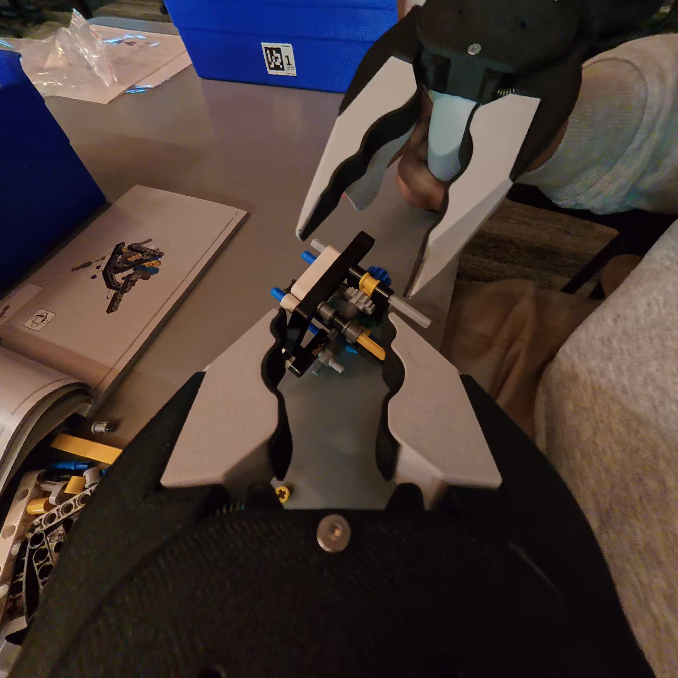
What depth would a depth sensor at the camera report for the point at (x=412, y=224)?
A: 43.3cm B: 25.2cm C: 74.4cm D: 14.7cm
B
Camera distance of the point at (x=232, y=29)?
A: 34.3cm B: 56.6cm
A
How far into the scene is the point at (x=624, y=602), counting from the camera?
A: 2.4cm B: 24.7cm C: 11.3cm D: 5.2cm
C
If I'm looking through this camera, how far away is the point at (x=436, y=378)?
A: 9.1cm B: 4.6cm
A
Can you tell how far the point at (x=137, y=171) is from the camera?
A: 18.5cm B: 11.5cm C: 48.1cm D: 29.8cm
D
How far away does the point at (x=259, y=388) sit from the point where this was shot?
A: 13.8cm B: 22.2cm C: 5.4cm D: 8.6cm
D
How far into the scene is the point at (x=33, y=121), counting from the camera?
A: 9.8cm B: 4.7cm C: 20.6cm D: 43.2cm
C
